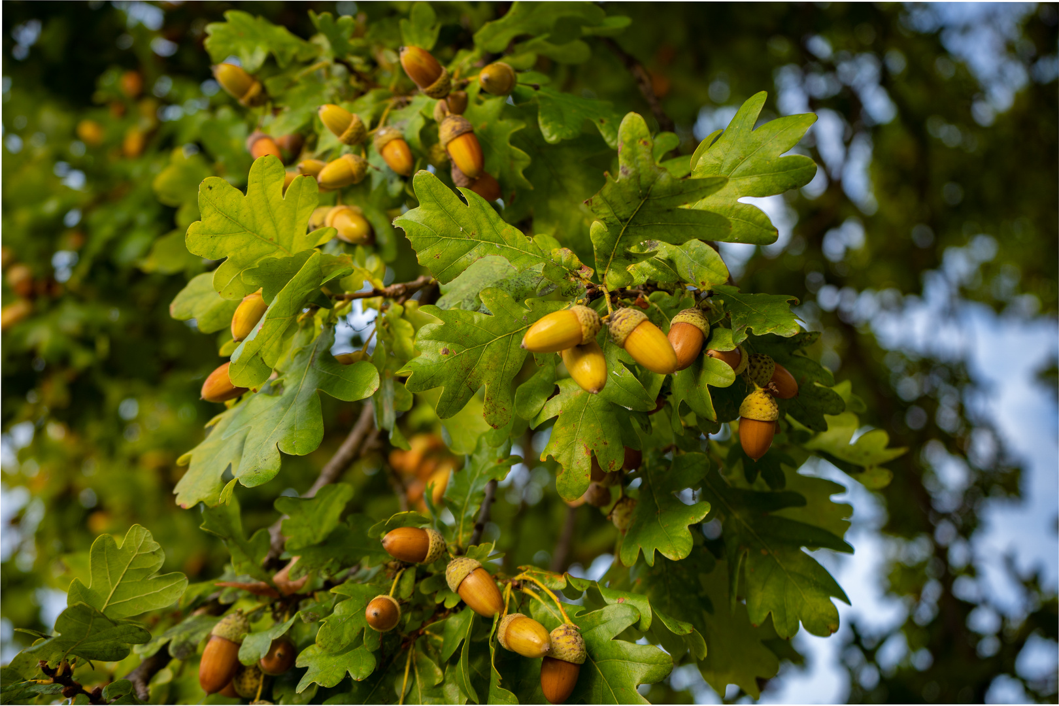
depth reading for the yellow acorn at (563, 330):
13 inches
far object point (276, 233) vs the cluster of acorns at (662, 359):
point (276, 233)
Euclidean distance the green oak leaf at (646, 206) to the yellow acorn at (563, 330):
2 inches
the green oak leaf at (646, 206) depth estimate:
13 inches
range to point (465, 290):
14 inches
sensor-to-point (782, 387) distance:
14 inches
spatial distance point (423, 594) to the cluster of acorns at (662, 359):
6 inches
